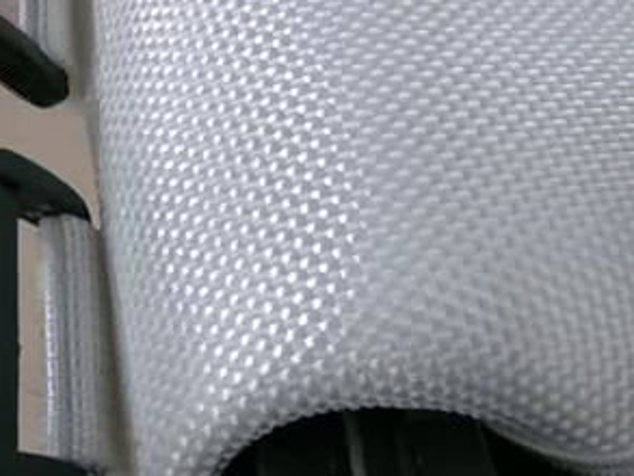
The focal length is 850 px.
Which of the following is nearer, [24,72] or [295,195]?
[295,195]

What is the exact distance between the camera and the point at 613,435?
7.3 centimetres

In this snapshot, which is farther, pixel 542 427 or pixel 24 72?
pixel 24 72

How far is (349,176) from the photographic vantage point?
7.4 centimetres

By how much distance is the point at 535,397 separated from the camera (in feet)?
0.227

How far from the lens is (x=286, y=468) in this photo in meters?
0.062

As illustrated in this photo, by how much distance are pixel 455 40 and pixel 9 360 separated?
53 millimetres

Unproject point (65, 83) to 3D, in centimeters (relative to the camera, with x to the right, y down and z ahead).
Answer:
(-2.9, -1.8, 9.8)

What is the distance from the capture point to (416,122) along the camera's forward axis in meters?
0.078

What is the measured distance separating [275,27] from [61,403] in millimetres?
42

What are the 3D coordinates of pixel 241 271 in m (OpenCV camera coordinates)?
(-0.006, 0.003, 0.070)

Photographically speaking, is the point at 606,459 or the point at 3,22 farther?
the point at 3,22

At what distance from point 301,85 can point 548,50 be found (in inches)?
1.07

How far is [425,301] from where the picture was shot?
67 mm

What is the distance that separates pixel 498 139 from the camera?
80mm

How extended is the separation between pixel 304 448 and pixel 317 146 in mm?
27

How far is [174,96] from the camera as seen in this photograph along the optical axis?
0.085 m

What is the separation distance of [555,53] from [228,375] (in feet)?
0.162

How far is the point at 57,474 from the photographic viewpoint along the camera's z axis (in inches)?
2.89

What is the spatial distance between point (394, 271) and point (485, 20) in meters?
0.035

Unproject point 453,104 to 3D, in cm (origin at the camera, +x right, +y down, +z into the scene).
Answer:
(1.3, -1.2, 8.1)
